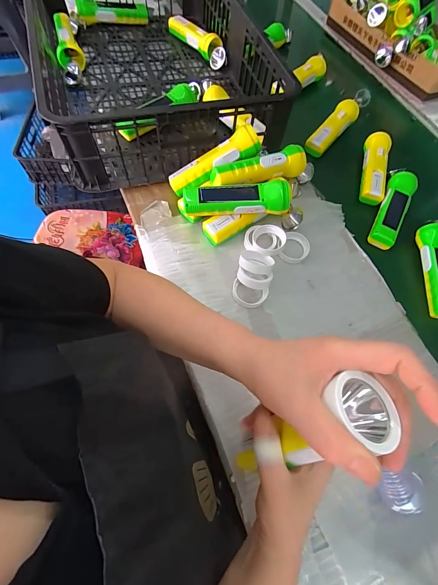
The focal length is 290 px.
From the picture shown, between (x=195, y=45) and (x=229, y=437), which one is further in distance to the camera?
(x=195, y=45)

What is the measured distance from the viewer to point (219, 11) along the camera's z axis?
611mm

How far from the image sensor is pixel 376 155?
1.707 feet

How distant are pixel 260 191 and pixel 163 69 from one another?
0.438 m

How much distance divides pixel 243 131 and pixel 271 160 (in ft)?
0.205

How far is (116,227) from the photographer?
755mm

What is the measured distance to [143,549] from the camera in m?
0.171

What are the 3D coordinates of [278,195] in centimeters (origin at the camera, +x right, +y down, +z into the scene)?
(9.0, -14.5, 42.5)

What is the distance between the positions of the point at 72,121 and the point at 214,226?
0.751 feet

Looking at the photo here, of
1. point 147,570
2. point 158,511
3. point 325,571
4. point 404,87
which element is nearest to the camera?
point 147,570

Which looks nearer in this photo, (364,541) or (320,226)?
(364,541)

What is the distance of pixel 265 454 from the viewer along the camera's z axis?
0.229 m

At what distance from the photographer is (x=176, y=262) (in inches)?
17.75

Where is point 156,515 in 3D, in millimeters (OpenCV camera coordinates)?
(-39, 141, 189)

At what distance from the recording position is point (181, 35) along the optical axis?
64.5cm

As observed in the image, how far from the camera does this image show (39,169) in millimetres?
1130

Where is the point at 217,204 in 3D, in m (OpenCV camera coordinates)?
(-0.002, -0.134, 0.434)

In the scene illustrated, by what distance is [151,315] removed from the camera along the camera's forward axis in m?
0.290

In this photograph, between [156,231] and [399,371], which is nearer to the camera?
[399,371]

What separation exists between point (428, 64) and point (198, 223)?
58.8cm

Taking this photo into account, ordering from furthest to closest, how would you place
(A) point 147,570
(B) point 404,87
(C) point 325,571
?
(B) point 404,87
(C) point 325,571
(A) point 147,570

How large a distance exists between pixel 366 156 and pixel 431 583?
0.617m
